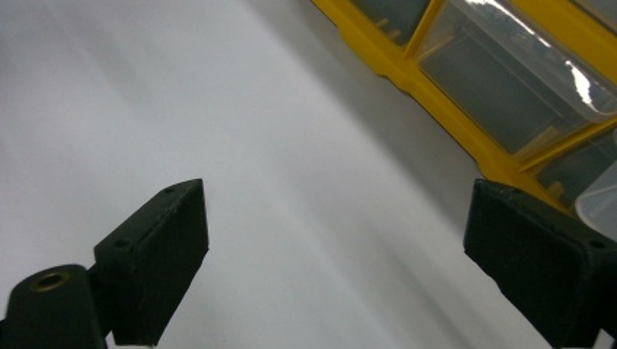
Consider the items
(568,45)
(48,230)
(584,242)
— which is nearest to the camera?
(584,242)

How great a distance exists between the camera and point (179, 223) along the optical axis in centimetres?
8.1

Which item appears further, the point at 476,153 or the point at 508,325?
the point at 476,153

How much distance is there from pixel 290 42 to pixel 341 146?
110 millimetres

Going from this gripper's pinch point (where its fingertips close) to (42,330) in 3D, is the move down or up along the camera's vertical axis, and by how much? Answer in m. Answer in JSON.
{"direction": "down", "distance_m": 0.018}

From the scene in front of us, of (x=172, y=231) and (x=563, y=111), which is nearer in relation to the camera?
(x=172, y=231)

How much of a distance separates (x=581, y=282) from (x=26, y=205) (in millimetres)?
282

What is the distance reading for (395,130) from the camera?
257 mm

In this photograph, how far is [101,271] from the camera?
0.206 ft

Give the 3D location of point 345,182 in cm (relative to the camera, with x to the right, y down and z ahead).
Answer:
(2.8, 0.6, 23.6)

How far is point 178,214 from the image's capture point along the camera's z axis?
80 mm

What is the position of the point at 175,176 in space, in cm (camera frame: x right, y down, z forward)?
(-9.5, 0.2, 22.6)

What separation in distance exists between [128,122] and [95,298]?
0.21 meters

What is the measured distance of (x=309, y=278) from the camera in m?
0.21

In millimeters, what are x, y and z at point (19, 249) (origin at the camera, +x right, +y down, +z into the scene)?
(-182, 48, 198)

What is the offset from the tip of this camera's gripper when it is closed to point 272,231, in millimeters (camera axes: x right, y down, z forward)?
(-33, 33, 105)

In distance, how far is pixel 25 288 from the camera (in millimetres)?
59

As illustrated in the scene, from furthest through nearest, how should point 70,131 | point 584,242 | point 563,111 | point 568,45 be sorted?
point 70,131 > point 563,111 > point 568,45 > point 584,242

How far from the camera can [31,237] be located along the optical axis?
0.20 meters

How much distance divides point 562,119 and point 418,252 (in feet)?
0.39

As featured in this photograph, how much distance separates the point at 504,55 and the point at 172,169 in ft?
0.77

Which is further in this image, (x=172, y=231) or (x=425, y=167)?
(x=425, y=167)

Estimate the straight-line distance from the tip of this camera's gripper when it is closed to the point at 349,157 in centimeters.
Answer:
13.6

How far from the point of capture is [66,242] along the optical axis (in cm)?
20.3

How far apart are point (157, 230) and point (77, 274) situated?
0.054 feet

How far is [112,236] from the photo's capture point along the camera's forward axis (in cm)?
6.7

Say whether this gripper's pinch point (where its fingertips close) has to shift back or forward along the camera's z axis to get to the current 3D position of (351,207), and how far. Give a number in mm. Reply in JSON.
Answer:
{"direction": "forward", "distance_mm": 117}
